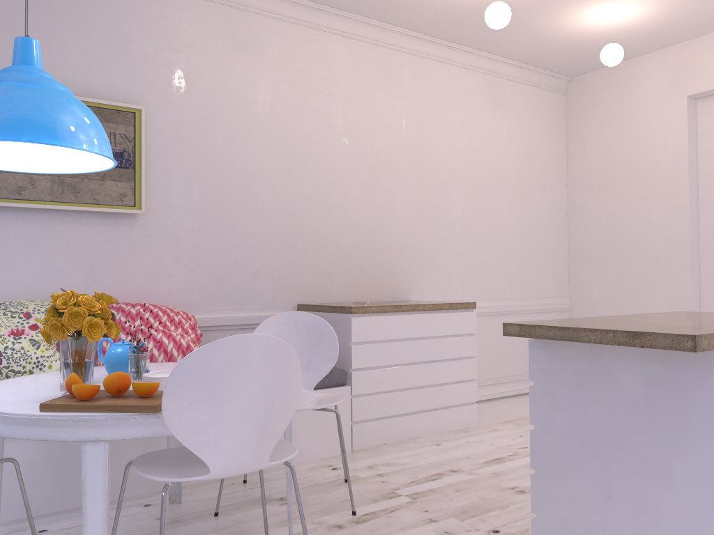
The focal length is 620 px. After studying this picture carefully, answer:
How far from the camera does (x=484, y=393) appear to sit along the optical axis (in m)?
5.21

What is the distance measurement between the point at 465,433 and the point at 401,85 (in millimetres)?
2647

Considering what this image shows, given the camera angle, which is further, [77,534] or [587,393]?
[77,534]

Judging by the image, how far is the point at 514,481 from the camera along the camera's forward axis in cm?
304

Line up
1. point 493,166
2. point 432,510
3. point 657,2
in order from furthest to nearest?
point 493,166 → point 657,2 → point 432,510

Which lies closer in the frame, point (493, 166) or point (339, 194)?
point (339, 194)

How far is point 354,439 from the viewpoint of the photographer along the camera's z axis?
364 cm

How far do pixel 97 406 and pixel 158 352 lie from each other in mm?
1500

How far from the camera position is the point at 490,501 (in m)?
2.77

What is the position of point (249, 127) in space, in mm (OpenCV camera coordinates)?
(-704, -924, 4067)

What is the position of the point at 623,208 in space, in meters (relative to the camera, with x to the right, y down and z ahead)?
(2.36, -0.52, 5.48)

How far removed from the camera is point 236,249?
3.99 meters

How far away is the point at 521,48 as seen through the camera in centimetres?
517

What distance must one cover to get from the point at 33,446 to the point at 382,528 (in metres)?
1.52

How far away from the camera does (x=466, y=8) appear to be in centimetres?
440

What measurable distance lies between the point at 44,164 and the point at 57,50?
1421mm

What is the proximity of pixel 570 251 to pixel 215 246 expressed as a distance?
140 inches

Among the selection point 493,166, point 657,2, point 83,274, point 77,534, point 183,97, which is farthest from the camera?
point 493,166

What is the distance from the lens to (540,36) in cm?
493

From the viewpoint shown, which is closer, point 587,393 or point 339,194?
point 587,393

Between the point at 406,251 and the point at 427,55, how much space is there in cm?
159

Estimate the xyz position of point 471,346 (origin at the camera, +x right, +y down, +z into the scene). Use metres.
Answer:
(0.78, 0.54, 4.20)

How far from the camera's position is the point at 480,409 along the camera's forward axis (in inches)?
190
